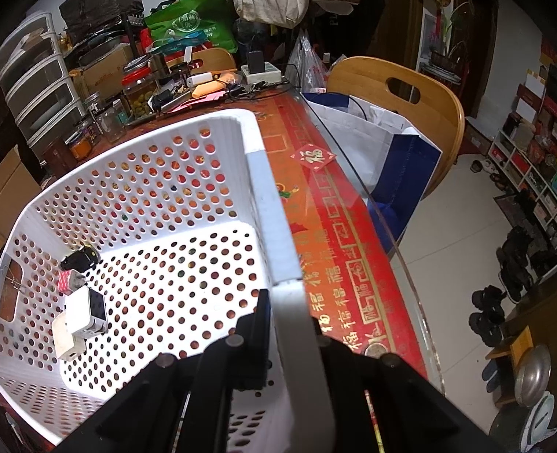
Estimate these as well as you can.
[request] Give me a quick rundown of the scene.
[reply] A large white basket full of round holes sits on a red patterned tabletop, with a few small items inside at the left. Jars, bags and other clutter are packed along the far side of the table. To the right there's a wooden chair, a tiled floor and some footwear.
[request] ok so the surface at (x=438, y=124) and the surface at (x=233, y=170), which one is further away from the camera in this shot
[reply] The surface at (x=438, y=124) lies farther out.
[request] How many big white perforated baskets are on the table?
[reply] There is one big white perforated basket on the table.
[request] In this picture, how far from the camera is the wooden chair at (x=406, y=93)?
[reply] 47.2 cm, roughly.
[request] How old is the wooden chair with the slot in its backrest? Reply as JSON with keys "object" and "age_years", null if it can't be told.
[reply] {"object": "wooden chair", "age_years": null}
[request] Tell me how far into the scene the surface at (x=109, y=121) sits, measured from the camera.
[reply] Approximately 43.1 cm.
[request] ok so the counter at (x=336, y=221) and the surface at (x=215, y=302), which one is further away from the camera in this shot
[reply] It's the counter at (x=336, y=221).
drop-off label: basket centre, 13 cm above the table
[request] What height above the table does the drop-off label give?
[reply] 13 cm
